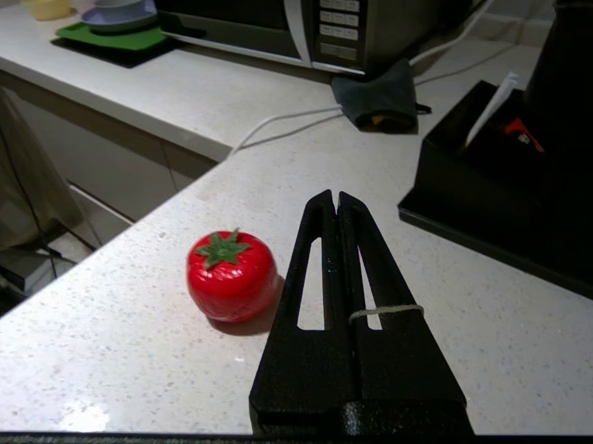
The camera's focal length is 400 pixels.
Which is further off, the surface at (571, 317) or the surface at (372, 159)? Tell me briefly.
the surface at (372, 159)
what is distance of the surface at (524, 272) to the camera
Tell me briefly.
Roughly 37.5 cm from the viewpoint.
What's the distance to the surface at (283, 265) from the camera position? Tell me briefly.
The depth is 39.3 cm.
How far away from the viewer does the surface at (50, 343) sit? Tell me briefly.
Somewhere near 34.1 cm.
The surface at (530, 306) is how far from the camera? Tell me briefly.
Close to 34.7 cm.
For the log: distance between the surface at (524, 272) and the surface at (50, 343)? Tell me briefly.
~43.3 cm
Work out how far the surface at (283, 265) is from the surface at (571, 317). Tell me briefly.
The distance is about 25.8 cm.
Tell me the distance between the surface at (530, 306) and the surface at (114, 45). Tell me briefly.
That's roughly 84.9 cm.
